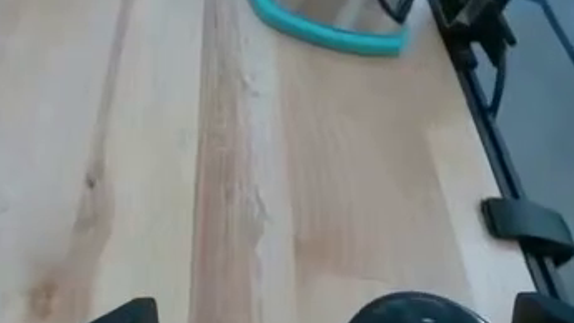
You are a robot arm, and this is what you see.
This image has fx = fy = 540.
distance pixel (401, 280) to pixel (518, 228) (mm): 77
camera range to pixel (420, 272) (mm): 240
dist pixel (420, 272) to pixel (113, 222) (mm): 134
